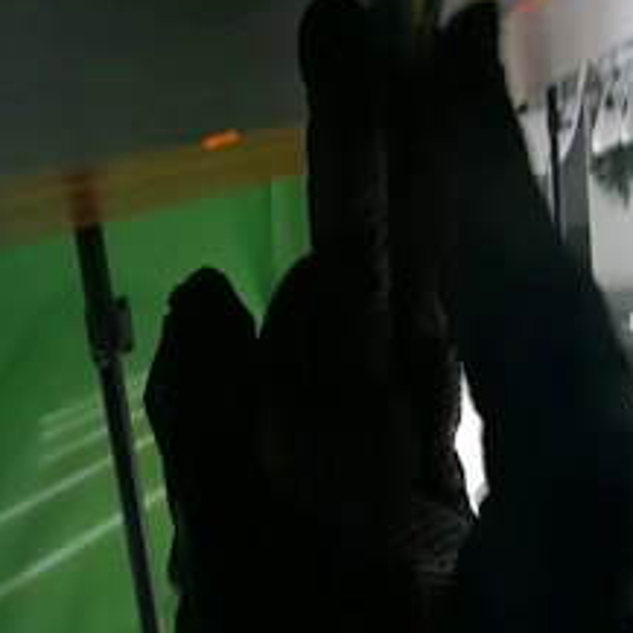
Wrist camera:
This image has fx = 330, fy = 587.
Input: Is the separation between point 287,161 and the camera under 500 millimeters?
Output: yes
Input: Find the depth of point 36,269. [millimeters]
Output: About 948 millimeters from the camera.
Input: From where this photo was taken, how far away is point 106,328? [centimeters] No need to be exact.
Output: Roughly 31 centimeters from the viewpoint.
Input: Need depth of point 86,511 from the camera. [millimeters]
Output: Approximately 1015 millimeters.
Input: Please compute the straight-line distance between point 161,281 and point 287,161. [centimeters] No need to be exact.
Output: Somewhere around 93 centimeters.
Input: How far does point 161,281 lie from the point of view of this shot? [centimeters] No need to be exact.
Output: Point 161,281 sits about 111 centimeters away.
